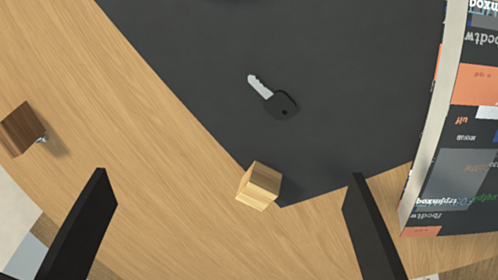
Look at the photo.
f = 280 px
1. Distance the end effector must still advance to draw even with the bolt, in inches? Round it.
Looks like 6 inches.
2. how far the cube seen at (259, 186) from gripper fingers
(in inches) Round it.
That's about 4 inches.
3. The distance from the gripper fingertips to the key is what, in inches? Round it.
I'd put it at 4 inches.
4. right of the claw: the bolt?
no
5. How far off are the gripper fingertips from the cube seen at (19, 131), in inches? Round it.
Around 12 inches, I'd say.
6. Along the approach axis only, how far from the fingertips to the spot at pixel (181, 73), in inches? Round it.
Approximately 4 inches.
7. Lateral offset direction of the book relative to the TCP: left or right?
Right, that's it.
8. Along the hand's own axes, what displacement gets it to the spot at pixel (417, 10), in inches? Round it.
About 4 inches to the right, 3 inches up and 3 inches forward.
